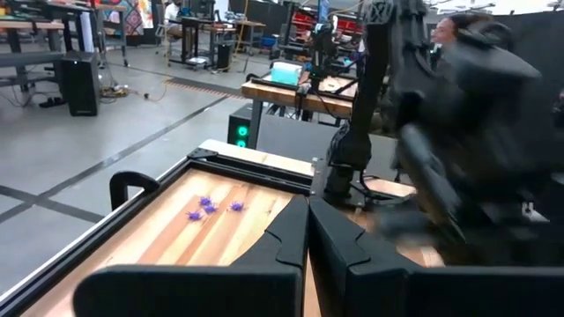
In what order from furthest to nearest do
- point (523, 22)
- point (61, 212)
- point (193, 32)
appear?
point (193, 32)
point (523, 22)
point (61, 212)

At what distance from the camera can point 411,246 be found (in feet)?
0.706

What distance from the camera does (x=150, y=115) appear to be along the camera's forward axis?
3309 millimetres

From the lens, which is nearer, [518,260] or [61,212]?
[518,260]

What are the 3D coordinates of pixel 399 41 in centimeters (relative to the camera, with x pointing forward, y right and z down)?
(38.3, 15.6, -16.1)

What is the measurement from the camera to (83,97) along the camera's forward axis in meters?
2.988

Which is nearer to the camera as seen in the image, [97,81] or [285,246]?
[285,246]

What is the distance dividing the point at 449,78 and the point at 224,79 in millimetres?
5265

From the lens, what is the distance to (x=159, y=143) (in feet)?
8.917

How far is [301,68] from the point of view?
82.06 inches

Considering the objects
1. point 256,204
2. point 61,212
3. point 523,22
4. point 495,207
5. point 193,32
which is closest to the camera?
point 495,207

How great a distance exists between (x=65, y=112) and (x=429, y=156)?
3.762m

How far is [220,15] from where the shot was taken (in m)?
5.254

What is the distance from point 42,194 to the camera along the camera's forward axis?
1816mm

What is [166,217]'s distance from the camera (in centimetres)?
53.4

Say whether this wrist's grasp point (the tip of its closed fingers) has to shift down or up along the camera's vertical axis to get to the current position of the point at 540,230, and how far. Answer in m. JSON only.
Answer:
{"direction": "down", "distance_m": 0.030}

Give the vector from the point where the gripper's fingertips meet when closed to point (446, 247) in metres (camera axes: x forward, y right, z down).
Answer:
(0.097, 0.109, 0.045)

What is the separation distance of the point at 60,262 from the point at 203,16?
228.28 inches

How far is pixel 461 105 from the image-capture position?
9.02 inches

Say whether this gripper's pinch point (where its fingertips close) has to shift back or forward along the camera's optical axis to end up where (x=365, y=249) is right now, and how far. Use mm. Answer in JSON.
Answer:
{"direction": "back", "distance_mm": 45}

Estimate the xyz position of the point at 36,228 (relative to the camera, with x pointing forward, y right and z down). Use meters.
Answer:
(1.559, -1.366, 0.375)

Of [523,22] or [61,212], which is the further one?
[523,22]

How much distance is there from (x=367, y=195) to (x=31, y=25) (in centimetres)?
376.6

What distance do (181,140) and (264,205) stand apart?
2431 mm

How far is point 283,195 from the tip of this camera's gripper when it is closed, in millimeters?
561

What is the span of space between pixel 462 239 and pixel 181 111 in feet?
12.206

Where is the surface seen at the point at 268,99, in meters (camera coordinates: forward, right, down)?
(1.669, -0.090, -0.356)
